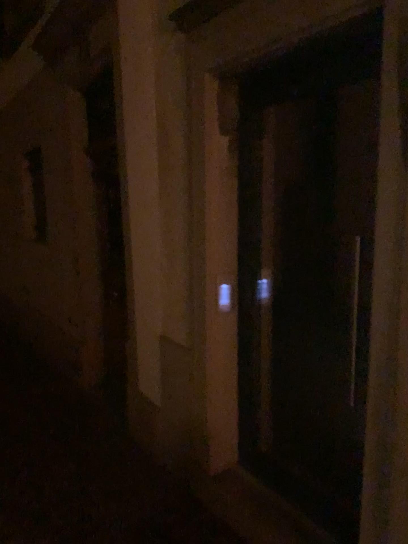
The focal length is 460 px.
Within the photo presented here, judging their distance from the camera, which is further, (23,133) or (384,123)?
(23,133)

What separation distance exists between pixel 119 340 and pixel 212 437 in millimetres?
1688

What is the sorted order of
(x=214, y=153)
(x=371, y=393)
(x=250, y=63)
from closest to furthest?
1. (x=371, y=393)
2. (x=250, y=63)
3. (x=214, y=153)

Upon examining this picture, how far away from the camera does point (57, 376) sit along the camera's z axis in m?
4.45

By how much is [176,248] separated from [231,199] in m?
0.43

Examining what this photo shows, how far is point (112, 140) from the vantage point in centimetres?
333

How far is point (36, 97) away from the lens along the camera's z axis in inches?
172

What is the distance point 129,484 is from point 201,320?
110 centimetres

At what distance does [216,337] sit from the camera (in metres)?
2.25

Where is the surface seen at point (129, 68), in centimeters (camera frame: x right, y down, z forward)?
(-43, -115, 267)

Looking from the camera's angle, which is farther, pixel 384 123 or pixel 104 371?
pixel 104 371

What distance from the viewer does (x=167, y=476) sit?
2.60m

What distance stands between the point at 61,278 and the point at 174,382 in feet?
7.51

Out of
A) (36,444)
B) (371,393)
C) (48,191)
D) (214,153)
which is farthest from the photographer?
(48,191)

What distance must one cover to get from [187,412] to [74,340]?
2.16 m

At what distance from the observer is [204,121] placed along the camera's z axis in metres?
2.10

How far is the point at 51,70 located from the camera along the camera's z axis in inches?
150

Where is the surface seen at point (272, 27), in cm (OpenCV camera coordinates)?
(25, -87, 167)

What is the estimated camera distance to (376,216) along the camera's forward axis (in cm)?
136

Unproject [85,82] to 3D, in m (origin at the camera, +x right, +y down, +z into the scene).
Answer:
(-0.91, -1.41, 3.53)

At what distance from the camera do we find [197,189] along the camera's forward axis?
7.14 ft

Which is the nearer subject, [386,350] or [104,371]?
[386,350]

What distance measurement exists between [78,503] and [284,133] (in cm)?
213
